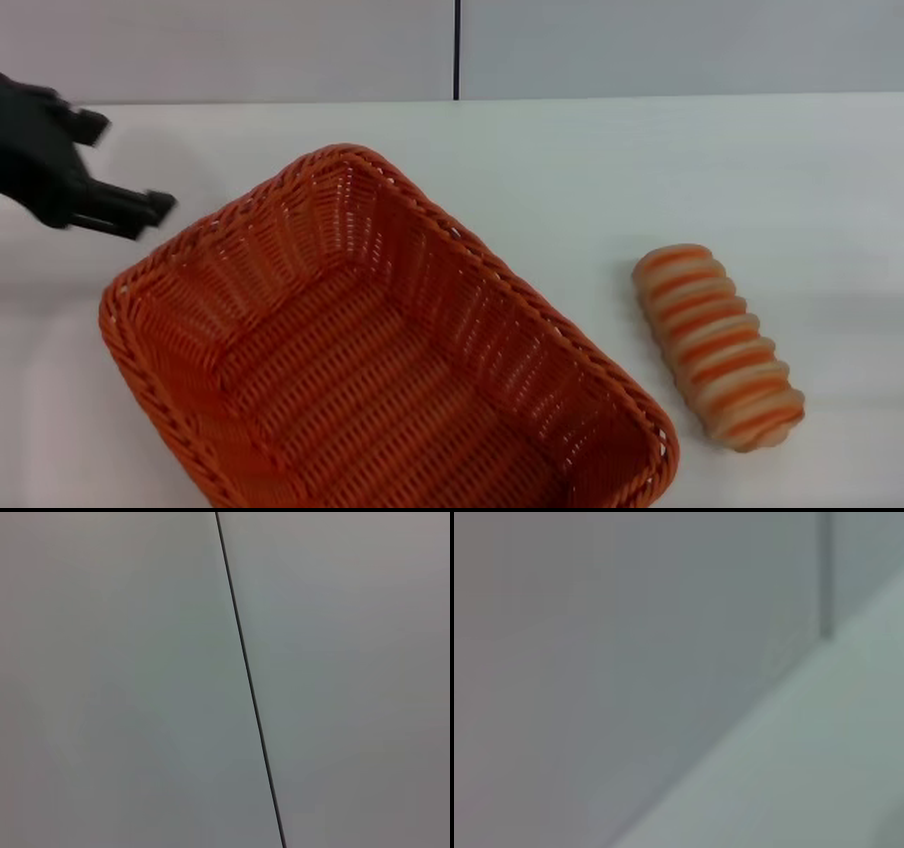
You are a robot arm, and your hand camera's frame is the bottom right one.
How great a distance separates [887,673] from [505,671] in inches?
8.50

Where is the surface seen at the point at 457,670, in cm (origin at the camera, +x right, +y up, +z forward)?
(-6.8, 0.3, 28.2)

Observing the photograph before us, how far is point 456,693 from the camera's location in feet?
0.941

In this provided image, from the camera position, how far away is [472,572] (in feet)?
0.874

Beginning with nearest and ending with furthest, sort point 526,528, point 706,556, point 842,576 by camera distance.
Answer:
point 526,528 < point 706,556 < point 842,576

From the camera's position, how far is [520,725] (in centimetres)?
31.6

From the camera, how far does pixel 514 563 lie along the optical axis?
27.7 cm

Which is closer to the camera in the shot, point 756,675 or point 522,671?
point 522,671

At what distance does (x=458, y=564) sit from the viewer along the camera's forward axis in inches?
10.31

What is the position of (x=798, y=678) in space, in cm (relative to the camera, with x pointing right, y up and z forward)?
(6.1, 0.1, 45.0)

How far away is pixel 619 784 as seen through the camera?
0.384m

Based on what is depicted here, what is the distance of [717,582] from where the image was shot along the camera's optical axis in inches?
14.19

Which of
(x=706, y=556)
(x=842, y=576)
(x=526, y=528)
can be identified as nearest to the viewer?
(x=526, y=528)

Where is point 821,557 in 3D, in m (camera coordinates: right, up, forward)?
(0.067, 0.058, 0.413)

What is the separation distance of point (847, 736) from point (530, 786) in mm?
161

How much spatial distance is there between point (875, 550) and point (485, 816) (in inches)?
9.47

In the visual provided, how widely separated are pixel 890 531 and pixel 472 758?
0.253m

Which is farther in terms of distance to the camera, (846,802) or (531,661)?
(846,802)

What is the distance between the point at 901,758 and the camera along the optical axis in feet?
1.341

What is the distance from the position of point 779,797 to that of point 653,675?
9.2 cm

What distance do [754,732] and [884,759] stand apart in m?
0.065

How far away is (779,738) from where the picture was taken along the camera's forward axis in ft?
1.403
